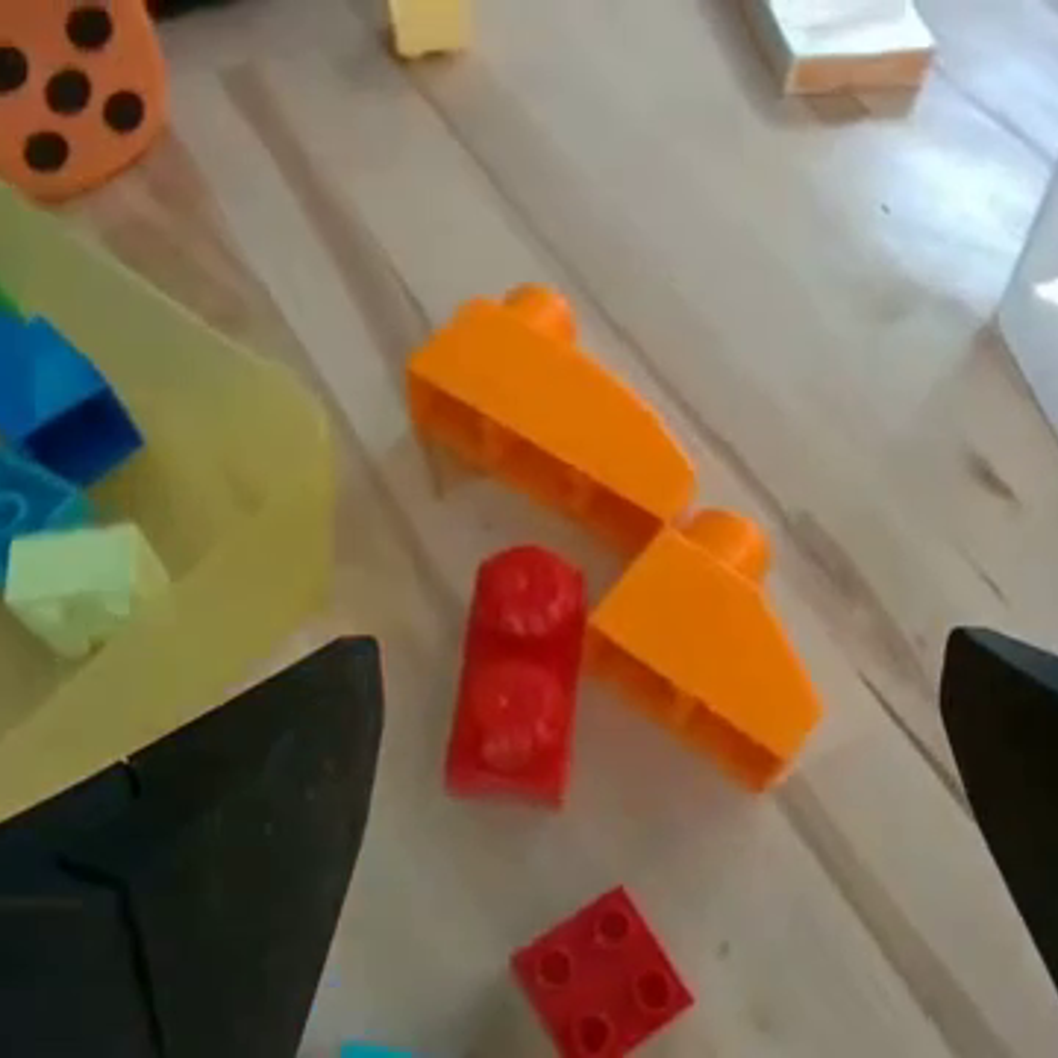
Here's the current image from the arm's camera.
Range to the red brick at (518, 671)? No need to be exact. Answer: 24 centimeters
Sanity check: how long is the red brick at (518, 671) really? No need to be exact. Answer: 6 centimeters
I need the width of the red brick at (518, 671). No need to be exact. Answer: 3 centimeters
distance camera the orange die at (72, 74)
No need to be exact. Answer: 33 centimeters
